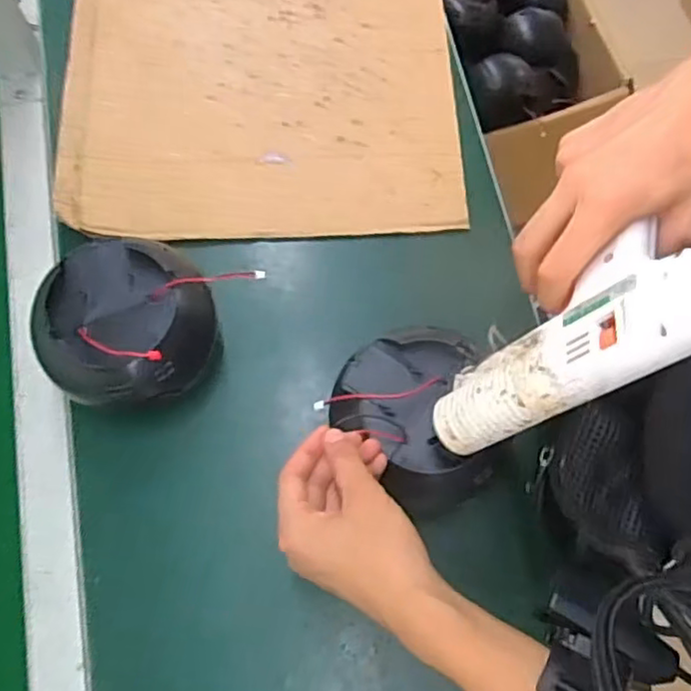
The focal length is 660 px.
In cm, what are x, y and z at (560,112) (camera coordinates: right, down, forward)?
(37.1, -40.1, 113.0)

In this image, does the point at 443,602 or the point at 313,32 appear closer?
the point at 443,602

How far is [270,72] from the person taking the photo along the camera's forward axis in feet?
2.061

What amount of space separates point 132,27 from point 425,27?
0.286 metres

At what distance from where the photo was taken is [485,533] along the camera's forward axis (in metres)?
0.501

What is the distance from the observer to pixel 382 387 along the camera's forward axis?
468mm

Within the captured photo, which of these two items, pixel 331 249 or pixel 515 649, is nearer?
pixel 515 649

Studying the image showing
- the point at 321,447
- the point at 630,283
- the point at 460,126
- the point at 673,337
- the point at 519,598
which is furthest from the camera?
the point at 460,126

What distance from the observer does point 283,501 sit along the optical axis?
39.9 cm

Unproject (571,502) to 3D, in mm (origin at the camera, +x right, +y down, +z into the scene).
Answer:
(128, 89, 372)

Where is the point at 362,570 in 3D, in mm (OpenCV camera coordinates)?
(10, 123, 358)

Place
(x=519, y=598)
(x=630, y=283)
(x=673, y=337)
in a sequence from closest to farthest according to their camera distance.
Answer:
(x=673, y=337)
(x=630, y=283)
(x=519, y=598)

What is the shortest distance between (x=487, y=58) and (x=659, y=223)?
84.8cm

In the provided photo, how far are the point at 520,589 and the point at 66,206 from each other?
0.476 m

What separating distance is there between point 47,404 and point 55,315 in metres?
0.098

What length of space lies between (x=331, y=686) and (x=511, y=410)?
261 millimetres

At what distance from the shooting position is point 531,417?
0.358 meters

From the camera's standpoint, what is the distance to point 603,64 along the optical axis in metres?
1.181

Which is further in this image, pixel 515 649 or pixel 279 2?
pixel 279 2

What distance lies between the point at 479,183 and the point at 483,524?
299 mm

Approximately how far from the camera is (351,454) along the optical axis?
411 millimetres

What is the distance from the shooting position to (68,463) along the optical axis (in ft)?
1.715

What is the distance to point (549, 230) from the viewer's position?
14.16 inches
